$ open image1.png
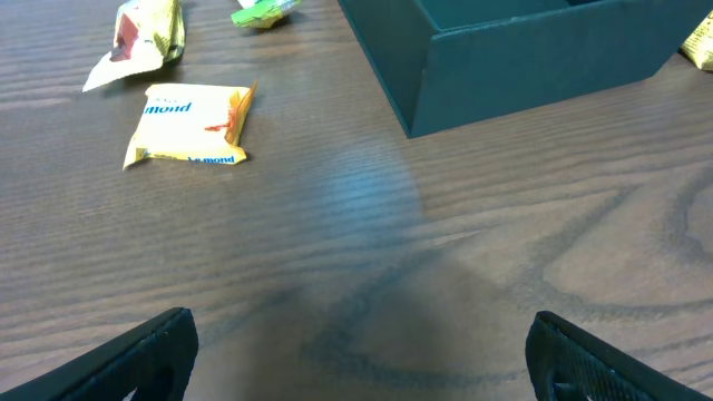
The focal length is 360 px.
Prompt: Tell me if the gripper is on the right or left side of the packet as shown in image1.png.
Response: Right.

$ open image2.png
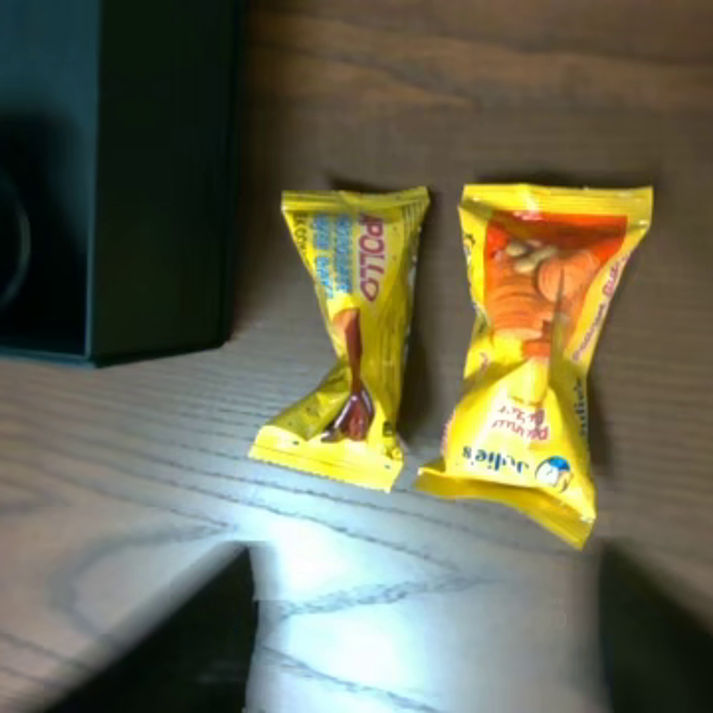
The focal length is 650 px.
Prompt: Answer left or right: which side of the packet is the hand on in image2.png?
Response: Left.

